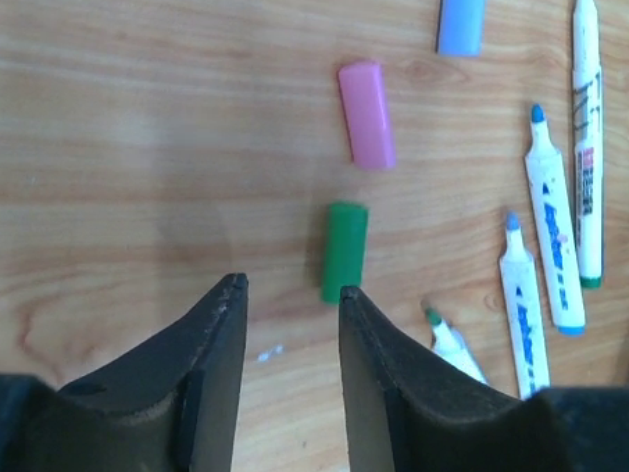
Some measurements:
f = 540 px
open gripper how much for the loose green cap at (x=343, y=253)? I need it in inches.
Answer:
0.5 in
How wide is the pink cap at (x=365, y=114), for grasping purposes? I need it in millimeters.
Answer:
12 mm
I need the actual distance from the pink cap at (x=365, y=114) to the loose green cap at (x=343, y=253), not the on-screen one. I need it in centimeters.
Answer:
4.2 cm
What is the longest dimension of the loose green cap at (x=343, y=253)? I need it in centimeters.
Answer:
3.1 cm
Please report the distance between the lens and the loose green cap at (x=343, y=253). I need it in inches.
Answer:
6.5 in
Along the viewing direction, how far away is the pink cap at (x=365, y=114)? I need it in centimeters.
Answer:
15.6 cm
